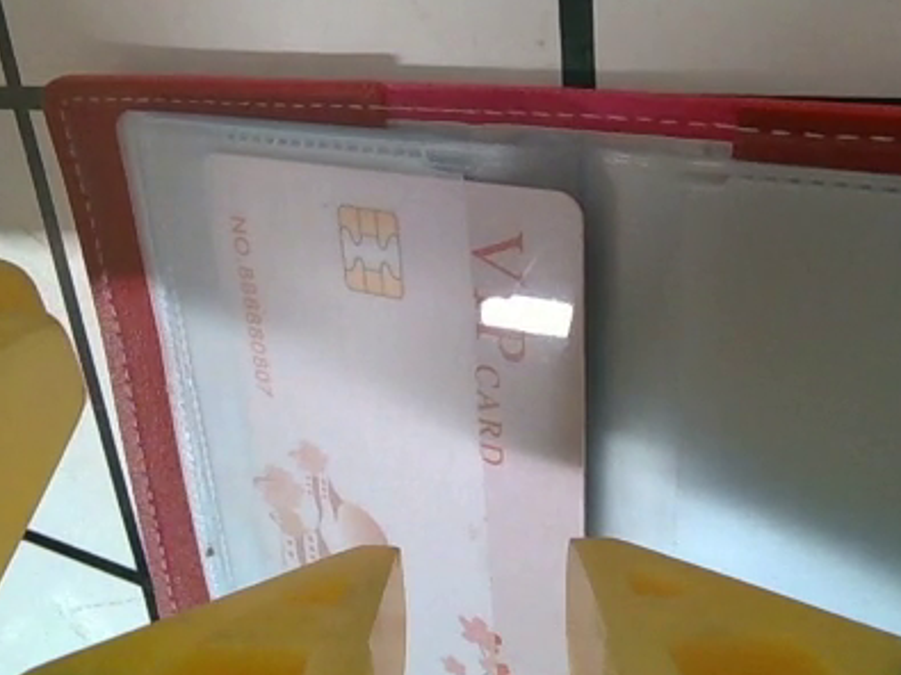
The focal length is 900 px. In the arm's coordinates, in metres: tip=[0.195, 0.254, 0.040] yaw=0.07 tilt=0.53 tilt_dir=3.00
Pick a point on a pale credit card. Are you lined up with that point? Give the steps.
Pale credit card: at (402, 311)
Going straight down, the gripper lands at: (559, 497)
Offset right in the picture ≈ -0.020 m
Offset up in the picture ≈ 0.021 m
Picture right, in the arm's axes = (cos(yaw), sin(yaw)) = (cos(0.07), sin(0.07)) = (0.998, 0.070)
Picture up, in the arm's axes = (-sin(yaw), cos(yaw)) = (-0.070, 0.998)
Move = offset right × picture right + offset up × picture up = -0.020 × (0.998, 0.070) + 0.021 × (-0.070, 0.998) = (-0.021, 0.020) m
Target = tip + move = (0.195, 0.254) + (-0.021, 0.020) = (0.174, 0.274) m
Length of the move = √((-0.021)² + 0.020²) = 0.029 m
Lined up (within 0.02 m)? 0.029 ≥ 0.02, so no
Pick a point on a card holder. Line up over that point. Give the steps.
Card holder: at (893, 356)
Going straight down, the gripper lands at: (559, 497)
Offset right in the picture ≈ 0.034 m
Offset up in the picture ≈ 0.023 m
Picture right, in the arm's axes = (cos(yaw), sin(yaw)) = (cos(0.07), sin(0.07)) = (0.998, 0.070)
Picture up, in the arm's axes = (-sin(yaw), cos(yaw)) = (-0.070, 0.998)
Move = offset right × picture right + offset up × picture up = 0.034 × (0.998, 0.070) + 0.023 × (-0.070, 0.998) = (0.032, 0.025) m
Target = tip + move = (0.195, 0.254) + (0.032, 0.025) = (0.227, 0.279) m
Length of the move = √(0.032² + 0.025²) = 0.041 m
Already lined up (within 0.02 m)? 0.041 ≥ 0.02, so no
